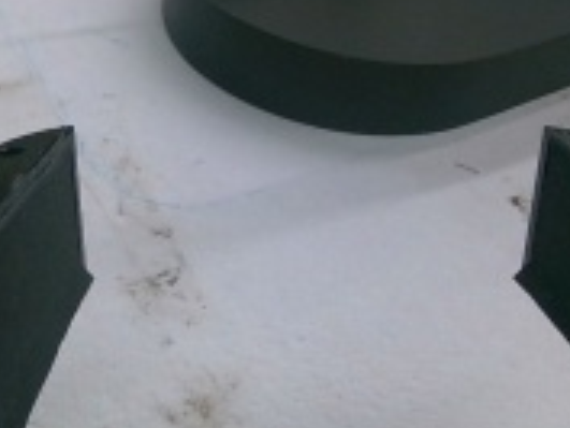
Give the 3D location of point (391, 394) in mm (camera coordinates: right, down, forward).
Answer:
(25, 43, 174)

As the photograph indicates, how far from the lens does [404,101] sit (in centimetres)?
23.5

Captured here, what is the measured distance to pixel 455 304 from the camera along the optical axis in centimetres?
19.8

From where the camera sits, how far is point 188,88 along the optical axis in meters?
0.248

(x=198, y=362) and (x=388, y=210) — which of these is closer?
(x=198, y=362)

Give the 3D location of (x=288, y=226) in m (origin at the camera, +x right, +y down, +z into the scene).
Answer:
(0.001, 0.004, 0.208)

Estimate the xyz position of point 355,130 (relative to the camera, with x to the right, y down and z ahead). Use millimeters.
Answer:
(24, -29, 243)

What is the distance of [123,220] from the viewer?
0.200 meters

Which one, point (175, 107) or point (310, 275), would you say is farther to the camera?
point (175, 107)

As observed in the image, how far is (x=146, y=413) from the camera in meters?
0.160

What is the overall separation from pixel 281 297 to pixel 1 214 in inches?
4.66

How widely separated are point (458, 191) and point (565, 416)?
0.259ft

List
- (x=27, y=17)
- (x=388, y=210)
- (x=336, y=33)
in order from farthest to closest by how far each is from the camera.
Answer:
1. (x=336, y=33)
2. (x=27, y=17)
3. (x=388, y=210)

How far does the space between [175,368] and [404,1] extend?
0.216 meters

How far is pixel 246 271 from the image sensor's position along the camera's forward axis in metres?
0.194

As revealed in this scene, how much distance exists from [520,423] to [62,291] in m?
0.123

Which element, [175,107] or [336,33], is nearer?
[175,107]

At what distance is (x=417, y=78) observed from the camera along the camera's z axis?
9.04 inches

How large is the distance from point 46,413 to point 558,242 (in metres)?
0.114

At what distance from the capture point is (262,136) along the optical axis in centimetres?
23.5

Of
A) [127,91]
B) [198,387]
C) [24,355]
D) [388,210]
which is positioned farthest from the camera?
[127,91]

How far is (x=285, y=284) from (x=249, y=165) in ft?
0.158

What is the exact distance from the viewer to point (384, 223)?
0.707 feet
